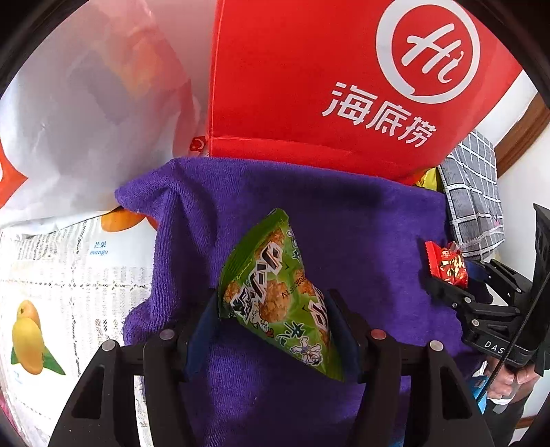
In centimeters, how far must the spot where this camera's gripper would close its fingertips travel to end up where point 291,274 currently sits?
3.8

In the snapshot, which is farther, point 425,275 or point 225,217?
point 425,275

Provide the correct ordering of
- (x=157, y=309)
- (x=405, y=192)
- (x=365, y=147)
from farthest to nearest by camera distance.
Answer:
(x=405, y=192), (x=365, y=147), (x=157, y=309)

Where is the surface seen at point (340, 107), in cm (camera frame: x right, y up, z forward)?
(4.1, 7.8, 10.3)

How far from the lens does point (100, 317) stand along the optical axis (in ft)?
0.327

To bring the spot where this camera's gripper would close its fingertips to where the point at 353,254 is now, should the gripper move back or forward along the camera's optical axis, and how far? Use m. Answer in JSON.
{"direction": "forward", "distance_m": 0.028}

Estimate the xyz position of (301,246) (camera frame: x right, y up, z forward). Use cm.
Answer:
(2.2, -0.5, 15.1)

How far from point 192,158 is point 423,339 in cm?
24.1

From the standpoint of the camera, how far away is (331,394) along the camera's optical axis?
11.2 centimetres

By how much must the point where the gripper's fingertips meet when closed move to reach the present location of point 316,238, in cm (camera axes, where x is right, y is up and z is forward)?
(3.4, 3.5, 2.5)

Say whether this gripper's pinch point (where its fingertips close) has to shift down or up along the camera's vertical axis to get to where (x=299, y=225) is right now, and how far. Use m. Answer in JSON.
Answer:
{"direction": "up", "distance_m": 0.044}

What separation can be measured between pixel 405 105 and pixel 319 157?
75 mm

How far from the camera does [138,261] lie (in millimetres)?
123

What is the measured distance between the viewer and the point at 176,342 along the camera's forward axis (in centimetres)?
6.7

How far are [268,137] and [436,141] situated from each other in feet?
0.467

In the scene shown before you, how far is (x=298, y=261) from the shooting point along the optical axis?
106 mm

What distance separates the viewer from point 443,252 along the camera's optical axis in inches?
6.04

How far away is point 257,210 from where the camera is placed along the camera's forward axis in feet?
0.483

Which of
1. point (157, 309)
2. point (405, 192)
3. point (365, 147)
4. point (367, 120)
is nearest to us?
point (157, 309)

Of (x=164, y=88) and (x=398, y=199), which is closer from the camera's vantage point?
(x=164, y=88)

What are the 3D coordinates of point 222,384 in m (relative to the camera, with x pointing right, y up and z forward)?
(-0.029, -0.087, 0.103)

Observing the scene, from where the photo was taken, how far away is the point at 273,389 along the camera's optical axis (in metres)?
0.108

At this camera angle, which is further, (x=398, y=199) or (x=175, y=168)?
(x=398, y=199)

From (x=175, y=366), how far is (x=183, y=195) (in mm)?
91

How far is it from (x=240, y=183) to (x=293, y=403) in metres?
0.149

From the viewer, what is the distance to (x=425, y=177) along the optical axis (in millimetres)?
192

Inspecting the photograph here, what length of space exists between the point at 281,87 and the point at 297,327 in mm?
117
